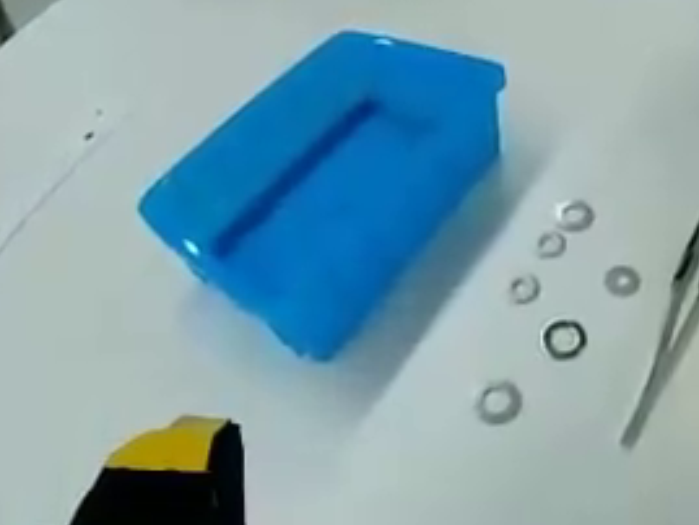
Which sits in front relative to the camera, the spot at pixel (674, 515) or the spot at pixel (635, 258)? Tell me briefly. Closer: the spot at pixel (674, 515)
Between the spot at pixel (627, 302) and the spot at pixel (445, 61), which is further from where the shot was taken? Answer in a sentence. The spot at pixel (445, 61) lies farther out.
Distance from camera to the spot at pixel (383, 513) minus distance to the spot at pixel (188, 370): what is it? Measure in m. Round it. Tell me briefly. Roughly -0.07 m.
